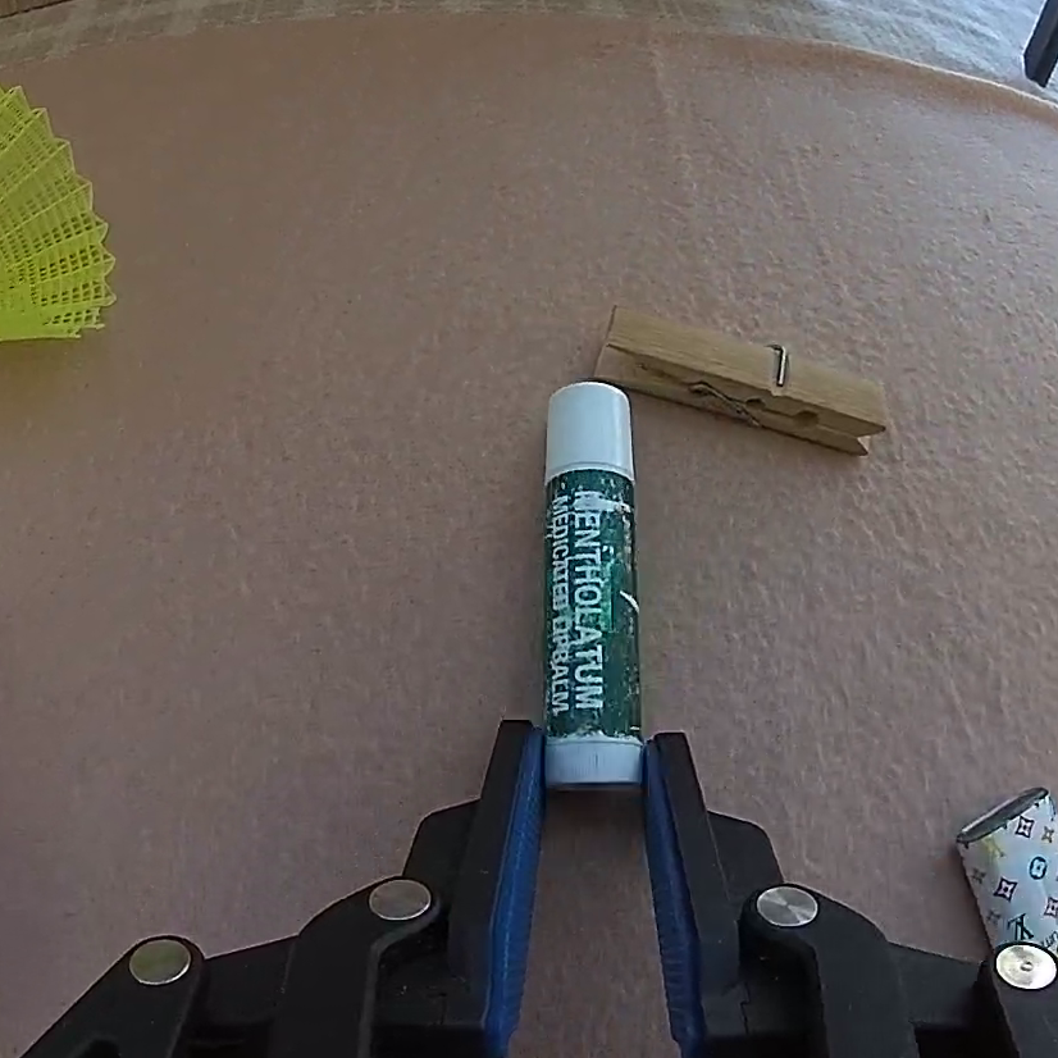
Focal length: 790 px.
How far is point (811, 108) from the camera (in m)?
0.211
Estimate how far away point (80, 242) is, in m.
0.147
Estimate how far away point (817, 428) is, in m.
0.156
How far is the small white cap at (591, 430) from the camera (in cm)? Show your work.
Physical size ≈ 1.5 cm
Edges: (547, 432), (630, 430)
Size in the image = √((630 − 547)² + (432 − 430)²) = 83 px
Depth = focal length × physical size ÷ size in the image = 790 × 1.5 ÷ 83 = 14.3 cm
